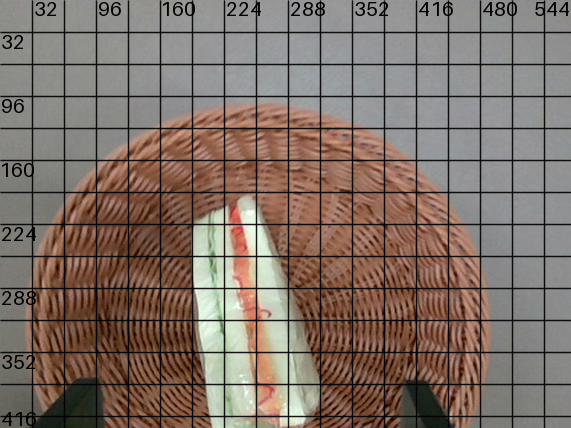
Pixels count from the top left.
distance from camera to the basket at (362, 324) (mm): 356
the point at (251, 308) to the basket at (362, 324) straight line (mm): 109
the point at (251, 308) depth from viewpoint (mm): 279
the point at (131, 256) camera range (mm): 357
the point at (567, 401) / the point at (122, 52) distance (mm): 416
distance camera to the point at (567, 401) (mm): 375
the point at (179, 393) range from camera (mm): 364
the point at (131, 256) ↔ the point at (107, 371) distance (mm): 85
